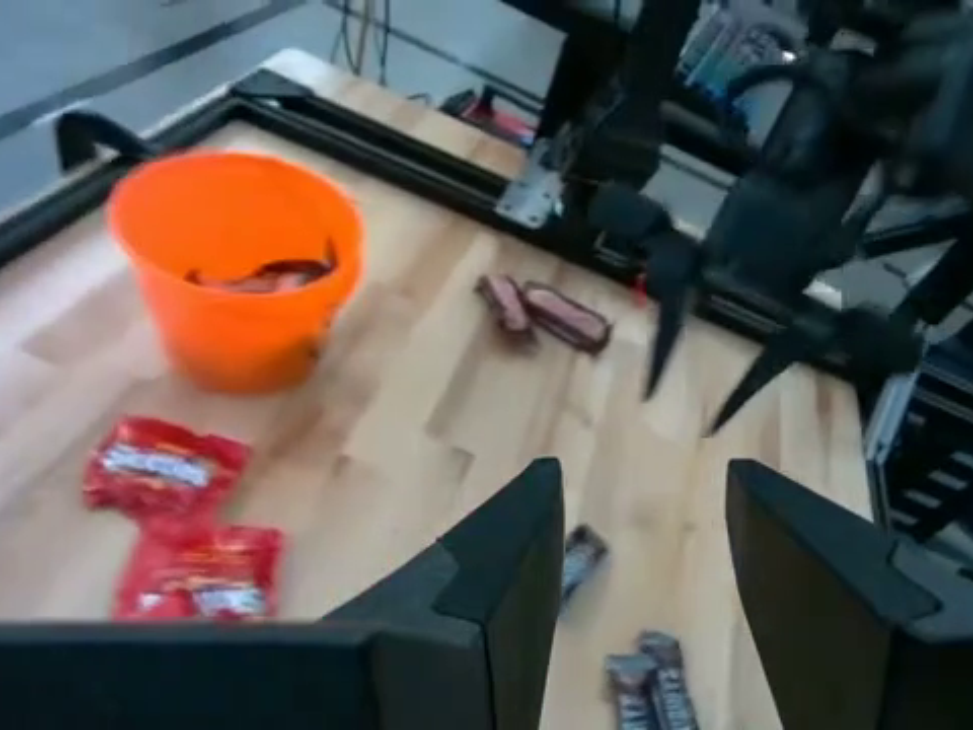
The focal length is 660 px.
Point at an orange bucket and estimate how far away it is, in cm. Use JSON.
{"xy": [219, 213], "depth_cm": 47.3}
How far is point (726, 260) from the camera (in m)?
0.345
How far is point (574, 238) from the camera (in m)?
0.707
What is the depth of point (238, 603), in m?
0.367
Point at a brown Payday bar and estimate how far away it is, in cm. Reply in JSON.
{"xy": [659, 647], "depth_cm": 44.1}
